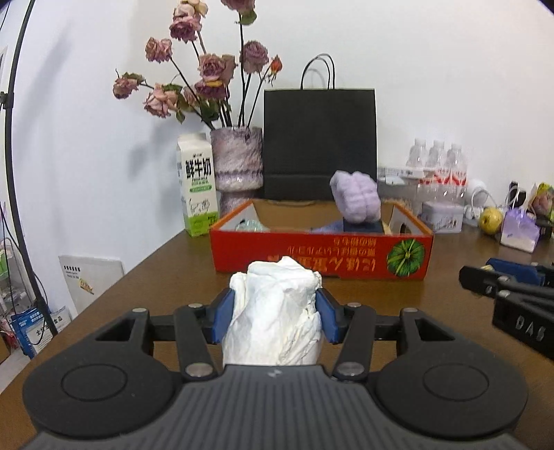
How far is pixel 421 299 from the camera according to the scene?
0.962ft

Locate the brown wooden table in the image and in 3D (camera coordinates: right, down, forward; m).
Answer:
(138,287), at (-0.211, 0.087, 0.351)

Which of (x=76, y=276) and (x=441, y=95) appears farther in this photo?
(x=76, y=276)

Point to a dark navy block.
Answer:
(362, 227)

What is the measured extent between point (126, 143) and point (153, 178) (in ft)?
0.518

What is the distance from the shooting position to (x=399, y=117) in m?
0.597

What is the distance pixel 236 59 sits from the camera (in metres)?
0.596

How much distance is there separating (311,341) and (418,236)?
0.267 m

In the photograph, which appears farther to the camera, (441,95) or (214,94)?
(441,95)

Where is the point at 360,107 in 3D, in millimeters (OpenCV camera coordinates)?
(183, -268, 495)

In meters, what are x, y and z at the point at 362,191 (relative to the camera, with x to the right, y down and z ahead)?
(0.120, -0.055, 0.343)

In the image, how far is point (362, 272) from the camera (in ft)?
1.149

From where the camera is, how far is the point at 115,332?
0.251ft

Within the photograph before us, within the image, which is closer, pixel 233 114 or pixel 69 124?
pixel 233 114

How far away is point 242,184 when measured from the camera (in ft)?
1.876

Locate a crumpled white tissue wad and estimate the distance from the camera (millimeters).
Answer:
(275, 311), 131 millimeters

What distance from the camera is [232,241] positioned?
370mm

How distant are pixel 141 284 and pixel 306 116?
467 mm

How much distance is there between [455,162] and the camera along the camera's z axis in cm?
57.8

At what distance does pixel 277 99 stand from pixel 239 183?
21.2 cm
